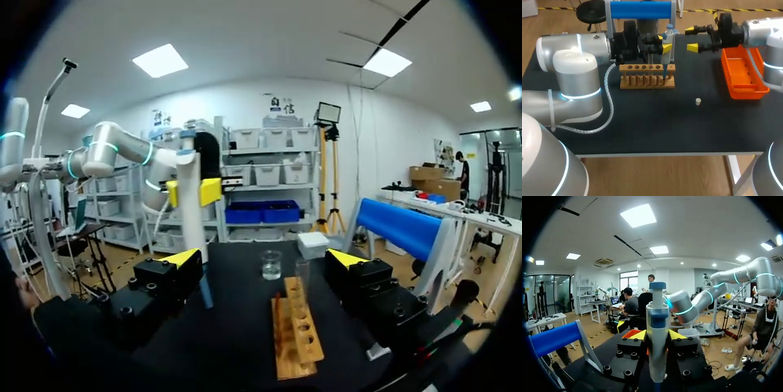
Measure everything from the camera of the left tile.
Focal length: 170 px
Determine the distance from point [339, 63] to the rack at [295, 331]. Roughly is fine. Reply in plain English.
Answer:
Straight-line distance, point [339, 63] to the rack at [295, 331]: 2.7 meters.
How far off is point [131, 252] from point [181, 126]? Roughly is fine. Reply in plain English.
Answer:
The distance of point [181, 126] from point [131, 252] is about 2.2 meters.
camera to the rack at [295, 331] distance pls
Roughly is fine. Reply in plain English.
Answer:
The range from the camera to the rack at [295, 331] is 0.2 meters.
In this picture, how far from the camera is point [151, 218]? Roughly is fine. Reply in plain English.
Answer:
The distance from the camera to point [151, 218] is 2.0 meters.
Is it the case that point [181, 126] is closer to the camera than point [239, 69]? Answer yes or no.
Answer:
No.
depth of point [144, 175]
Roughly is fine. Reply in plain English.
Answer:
The camera sees point [144, 175] at a depth of 2.1 meters.
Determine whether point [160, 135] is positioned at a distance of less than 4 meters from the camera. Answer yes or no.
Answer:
Yes.
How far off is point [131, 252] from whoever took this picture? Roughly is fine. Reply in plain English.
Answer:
The depth of point [131, 252] is 2.0 meters.
